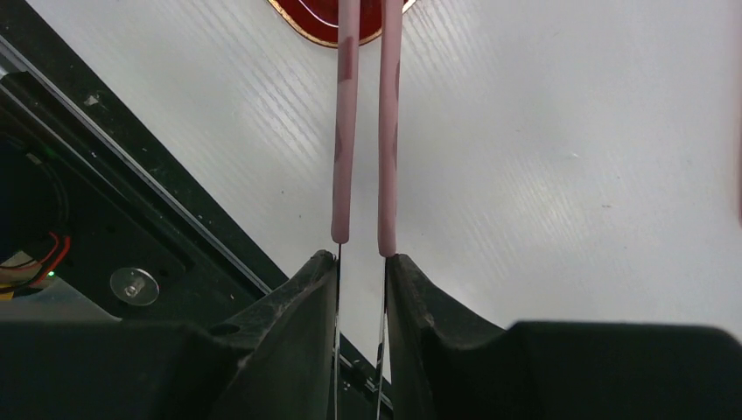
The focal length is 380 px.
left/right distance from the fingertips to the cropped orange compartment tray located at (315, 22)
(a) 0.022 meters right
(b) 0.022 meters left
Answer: (b)
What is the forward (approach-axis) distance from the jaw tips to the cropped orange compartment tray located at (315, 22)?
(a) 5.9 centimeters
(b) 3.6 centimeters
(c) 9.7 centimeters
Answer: (c)
